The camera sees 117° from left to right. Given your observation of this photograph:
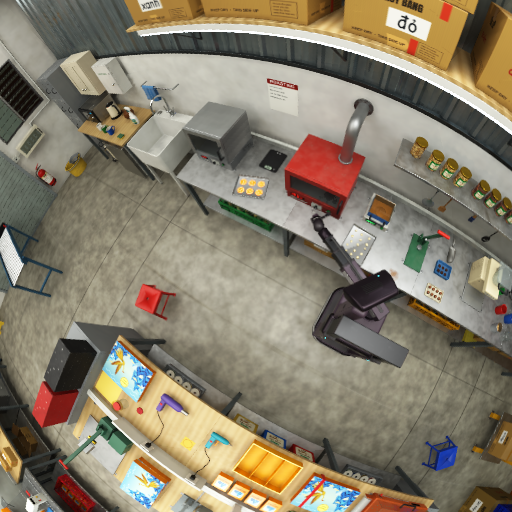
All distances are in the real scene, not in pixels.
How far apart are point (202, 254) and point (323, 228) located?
1.558 meters

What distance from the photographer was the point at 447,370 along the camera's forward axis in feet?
6.507

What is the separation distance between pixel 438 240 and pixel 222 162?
1.865 m

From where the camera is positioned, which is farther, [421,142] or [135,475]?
[135,475]

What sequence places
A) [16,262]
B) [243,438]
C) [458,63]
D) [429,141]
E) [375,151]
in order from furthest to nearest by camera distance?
[16,262] → [375,151] → [243,438] → [429,141] → [458,63]

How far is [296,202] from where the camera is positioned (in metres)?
1.880

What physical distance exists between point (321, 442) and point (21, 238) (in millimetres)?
5404

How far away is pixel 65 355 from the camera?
1.293 metres

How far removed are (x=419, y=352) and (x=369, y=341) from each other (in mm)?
1602

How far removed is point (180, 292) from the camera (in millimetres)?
2641

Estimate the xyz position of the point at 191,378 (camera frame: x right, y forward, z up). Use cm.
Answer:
(-61.6, 215.7, -117.0)

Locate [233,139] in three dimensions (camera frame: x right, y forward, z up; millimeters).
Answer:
(-174, 1797, 899)

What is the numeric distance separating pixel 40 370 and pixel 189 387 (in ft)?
8.936

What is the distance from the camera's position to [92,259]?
9.647 ft

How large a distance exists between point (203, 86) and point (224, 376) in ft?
9.005

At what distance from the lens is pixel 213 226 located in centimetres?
283.0

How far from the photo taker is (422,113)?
1052 millimetres

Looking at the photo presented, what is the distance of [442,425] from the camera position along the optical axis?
178.6cm

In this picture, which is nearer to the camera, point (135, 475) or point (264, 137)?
point (135, 475)

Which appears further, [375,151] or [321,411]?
[321,411]

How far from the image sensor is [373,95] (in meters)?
1.159

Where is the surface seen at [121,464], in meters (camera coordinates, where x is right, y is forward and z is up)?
(-1.132, 1.384, -1.754)

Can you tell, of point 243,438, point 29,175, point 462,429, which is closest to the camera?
point 243,438
